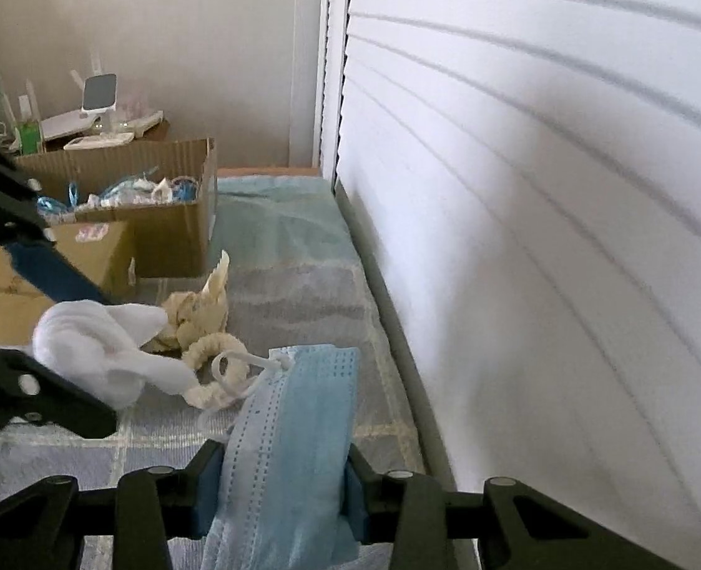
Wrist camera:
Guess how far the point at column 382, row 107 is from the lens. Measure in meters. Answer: 0.367 m.
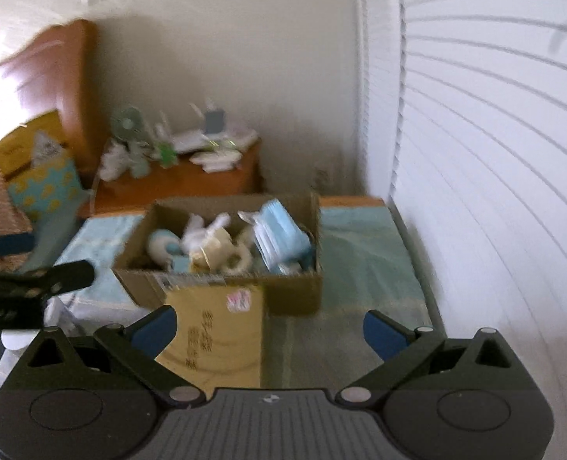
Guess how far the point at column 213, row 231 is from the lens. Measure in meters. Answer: 0.314 m.
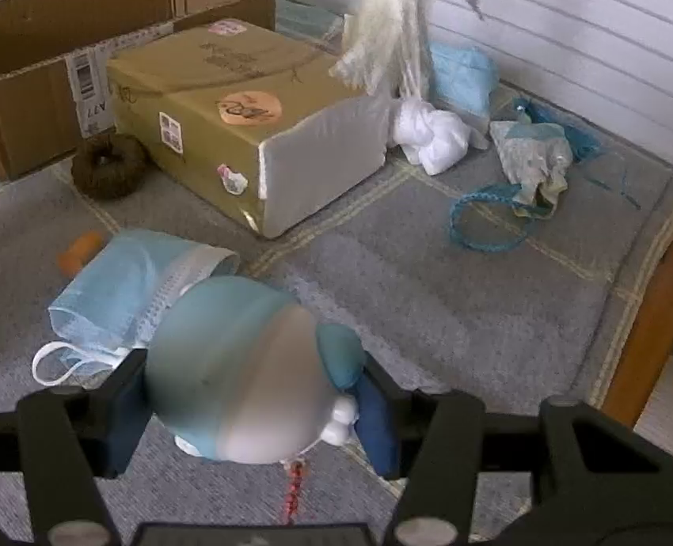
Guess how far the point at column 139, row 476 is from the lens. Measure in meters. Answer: 0.198 m.
